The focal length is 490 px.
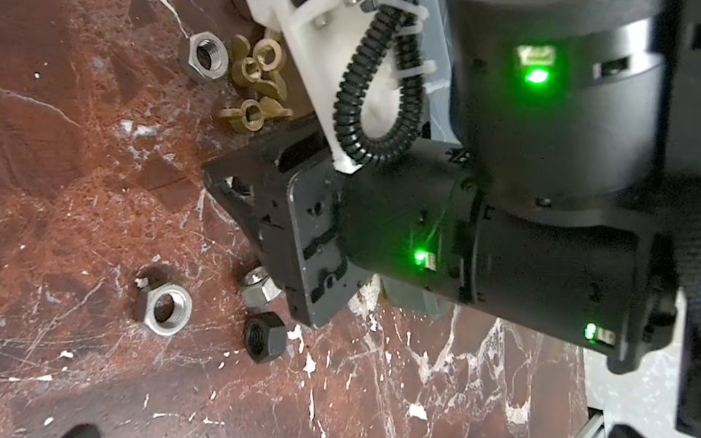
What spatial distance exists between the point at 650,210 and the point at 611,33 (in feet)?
0.163

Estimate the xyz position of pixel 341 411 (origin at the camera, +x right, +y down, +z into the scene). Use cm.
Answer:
(-0.6, 12.3, 35.2)

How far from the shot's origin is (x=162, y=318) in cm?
25.7

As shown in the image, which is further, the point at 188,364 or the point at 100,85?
the point at 188,364

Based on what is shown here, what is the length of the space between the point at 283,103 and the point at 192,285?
0.384 ft

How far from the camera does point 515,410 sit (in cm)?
55.0

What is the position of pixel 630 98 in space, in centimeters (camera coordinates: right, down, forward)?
(6.0, -2.4, 10.3)

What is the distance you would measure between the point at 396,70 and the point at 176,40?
0.472 ft

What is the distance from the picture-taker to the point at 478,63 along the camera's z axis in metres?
0.113

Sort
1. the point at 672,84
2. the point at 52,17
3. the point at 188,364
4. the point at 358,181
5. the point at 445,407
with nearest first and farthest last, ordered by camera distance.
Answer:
the point at 672,84
the point at 358,181
the point at 52,17
the point at 188,364
the point at 445,407

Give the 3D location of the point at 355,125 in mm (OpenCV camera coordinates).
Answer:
(2, -32, 174)

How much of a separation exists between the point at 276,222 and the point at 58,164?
112 mm

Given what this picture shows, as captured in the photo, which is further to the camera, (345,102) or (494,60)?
(345,102)

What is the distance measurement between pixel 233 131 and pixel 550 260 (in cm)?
19.7

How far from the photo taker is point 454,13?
0.366 feet

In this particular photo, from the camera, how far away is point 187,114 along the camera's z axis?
0.267m

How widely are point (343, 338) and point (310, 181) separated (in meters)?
0.195

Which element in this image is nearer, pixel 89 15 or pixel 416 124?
pixel 416 124

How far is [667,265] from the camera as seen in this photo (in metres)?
0.141

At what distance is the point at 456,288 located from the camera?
0.178m

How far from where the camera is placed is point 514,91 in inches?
4.29

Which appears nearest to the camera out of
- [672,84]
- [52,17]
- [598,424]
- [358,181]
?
[672,84]

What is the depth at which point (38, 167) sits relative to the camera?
21.6 centimetres
